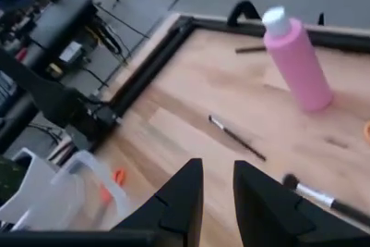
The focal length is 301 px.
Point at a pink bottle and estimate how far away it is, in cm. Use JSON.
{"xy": [297, 61], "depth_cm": 37.0}
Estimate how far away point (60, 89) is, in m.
0.646
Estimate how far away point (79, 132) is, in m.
0.750
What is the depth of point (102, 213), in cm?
58.0
